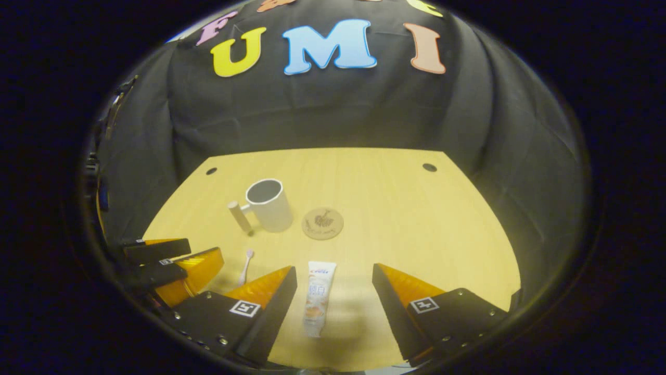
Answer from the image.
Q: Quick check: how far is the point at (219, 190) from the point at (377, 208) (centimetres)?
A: 53.0 cm
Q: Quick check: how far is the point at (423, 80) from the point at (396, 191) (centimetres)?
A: 51.9 cm
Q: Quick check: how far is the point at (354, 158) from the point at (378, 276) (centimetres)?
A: 55.5 cm
